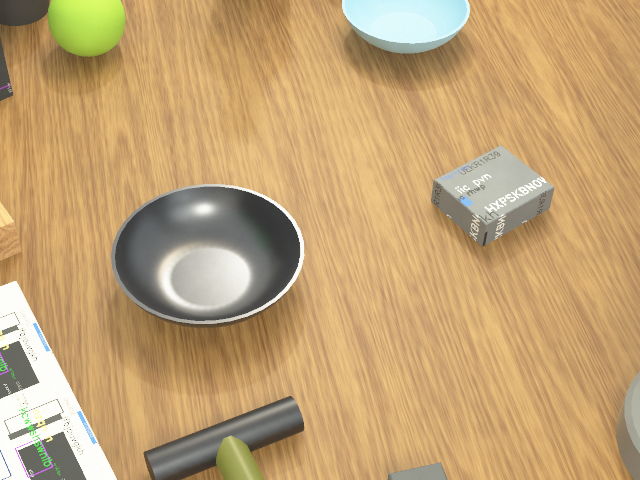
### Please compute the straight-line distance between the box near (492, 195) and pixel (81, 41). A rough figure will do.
0.42m

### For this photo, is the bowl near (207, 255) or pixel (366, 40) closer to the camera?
the bowl near (207, 255)

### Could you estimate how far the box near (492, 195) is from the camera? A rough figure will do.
0.93m

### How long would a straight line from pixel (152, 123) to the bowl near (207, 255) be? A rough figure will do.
0.18m

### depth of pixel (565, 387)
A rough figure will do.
0.82m

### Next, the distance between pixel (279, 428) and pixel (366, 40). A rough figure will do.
0.47m

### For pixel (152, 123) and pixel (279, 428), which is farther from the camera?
pixel (152, 123)

